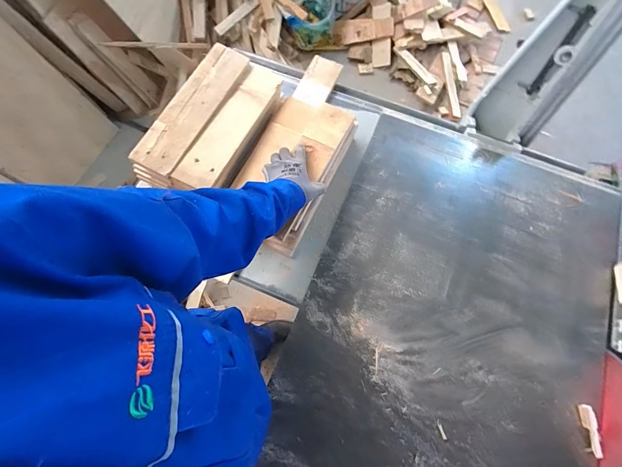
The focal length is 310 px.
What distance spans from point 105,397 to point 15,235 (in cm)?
10.7

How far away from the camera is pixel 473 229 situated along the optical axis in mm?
763

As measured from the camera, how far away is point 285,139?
734 mm

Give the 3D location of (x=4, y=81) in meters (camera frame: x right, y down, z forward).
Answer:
(-1.318, -0.654, 1.336)

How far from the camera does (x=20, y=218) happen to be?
17.6cm

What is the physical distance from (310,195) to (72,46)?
1.502 meters

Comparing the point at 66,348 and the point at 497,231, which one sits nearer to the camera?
the point at 66,348

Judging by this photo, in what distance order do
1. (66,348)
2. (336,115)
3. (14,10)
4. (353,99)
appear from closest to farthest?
(66,348) < (336,115) < (353,99) < (14,10)

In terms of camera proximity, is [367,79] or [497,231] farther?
[367,79]

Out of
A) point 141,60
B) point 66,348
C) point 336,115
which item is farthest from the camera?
point 141,60

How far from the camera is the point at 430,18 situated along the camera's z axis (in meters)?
1.891

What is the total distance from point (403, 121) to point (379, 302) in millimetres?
510

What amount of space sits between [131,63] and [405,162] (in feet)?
5.220

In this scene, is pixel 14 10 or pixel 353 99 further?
pixel 14 10

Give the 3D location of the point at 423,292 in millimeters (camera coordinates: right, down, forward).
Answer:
(254, 134, 705)

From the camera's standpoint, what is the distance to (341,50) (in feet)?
6.400

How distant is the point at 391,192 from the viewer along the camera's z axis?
78.7cm

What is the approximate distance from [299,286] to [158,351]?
488 millimetres

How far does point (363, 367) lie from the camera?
0.650 metres

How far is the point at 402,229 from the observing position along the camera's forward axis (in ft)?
2.474

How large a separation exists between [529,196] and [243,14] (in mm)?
1688

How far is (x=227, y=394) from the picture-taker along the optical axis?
1.002ft

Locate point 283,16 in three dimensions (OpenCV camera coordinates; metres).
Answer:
(-0.152, -1.213, 1.739)
